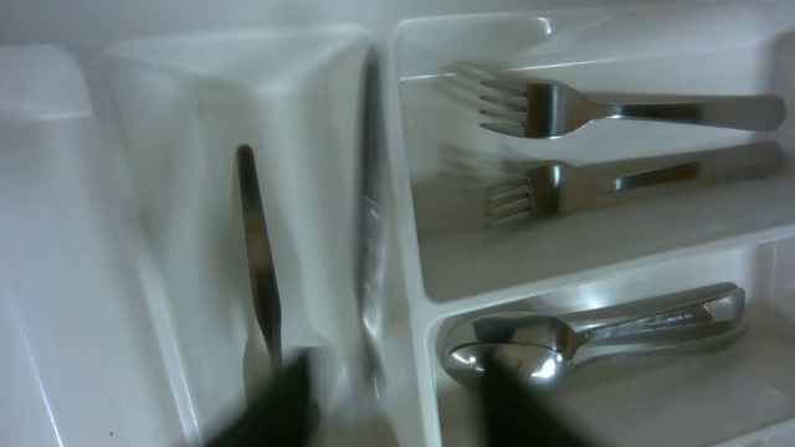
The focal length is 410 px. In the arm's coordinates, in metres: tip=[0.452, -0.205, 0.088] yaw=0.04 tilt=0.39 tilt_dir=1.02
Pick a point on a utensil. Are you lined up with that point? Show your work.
Utensil: pixel (255, 286)
Going straight down, the gripper lands at: (352, 271)
Error right in the image: about -0.042 m
Error up in the image: about -0.005 m
Image right, in the arm's axes = (cos(yaw), sin(yaw)) = (cos(0.04), sin(0.04)) = (0.999, 0.040)
Image up, in the arm's axes = (-sin(yaw), cos(yaw)) = (-0.040, 0.999)
Move = error right * image right + error up * image up = -0.042 * (0.999, 0.040) + (-0.005) * (-0.040, 0.999) = (-0.042, -0.007) m
Goal = tip + move = (0.452, -0.205) + (-0.042, -0.007) = (0.410, -0.212) m
Length of the move = sqrt((-0.042)^2 + (-0.007)^2) = 0.043 m
Lined up (within 0.02 m)? 0.043 >= 0.02, so no
